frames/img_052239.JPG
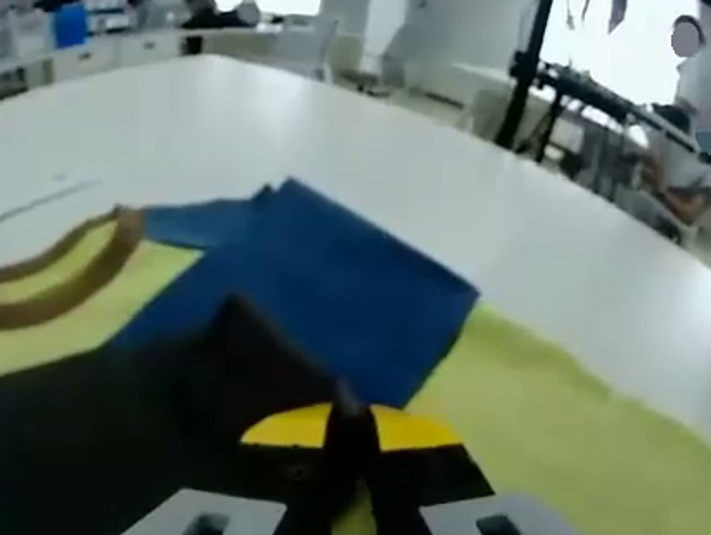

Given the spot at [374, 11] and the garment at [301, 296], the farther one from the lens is the spot at [374, 11].
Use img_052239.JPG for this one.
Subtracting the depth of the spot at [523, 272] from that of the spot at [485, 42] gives 3380mm.
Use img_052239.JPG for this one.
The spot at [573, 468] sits 123mm from the camera.
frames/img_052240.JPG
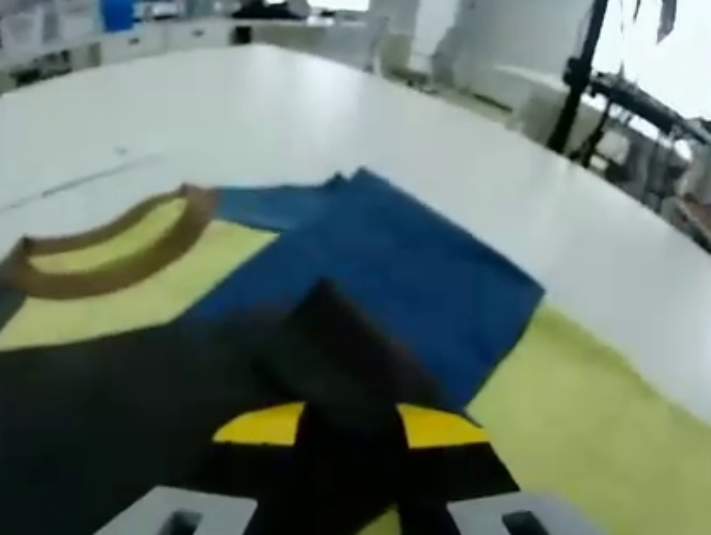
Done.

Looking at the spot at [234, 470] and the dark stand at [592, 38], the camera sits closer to the spot at [234, 470].
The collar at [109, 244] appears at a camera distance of 168mm.
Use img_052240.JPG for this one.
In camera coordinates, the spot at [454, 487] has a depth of 69mm.
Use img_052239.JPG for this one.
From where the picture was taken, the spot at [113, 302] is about 150mm away.
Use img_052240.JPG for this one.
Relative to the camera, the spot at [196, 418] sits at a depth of 112mm.
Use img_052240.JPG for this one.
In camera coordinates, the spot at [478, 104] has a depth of 3913mm.
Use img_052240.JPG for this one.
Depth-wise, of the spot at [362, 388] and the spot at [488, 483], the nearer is the spot at [488, 483].
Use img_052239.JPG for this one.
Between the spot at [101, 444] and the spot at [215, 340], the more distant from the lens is the spot at [215, 340].
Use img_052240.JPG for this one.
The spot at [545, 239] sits 251mm from the camera.
